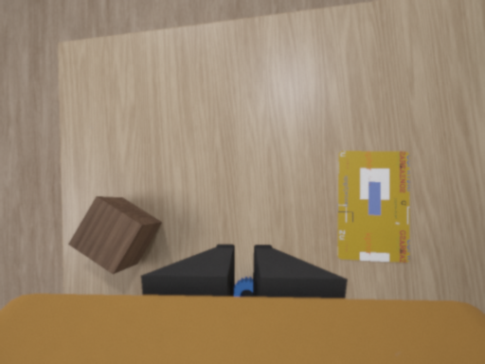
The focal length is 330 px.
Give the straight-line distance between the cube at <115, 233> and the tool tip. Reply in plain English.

Distance from the fingertips to the cube at <115, 233>: 13.7cm.

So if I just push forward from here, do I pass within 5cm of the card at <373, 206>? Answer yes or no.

No

